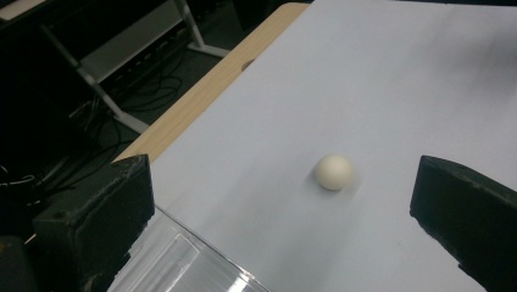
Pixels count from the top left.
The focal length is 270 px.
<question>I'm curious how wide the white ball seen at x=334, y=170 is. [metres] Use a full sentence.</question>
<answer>For the white ball seen at x=334, y=170, the width is 0.039 metres.</answer>
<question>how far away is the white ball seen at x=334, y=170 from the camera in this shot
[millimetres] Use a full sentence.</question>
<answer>From where the picture was taken, the white ball seen at x=334, y=170 is about 283 millimetres away.</answer>
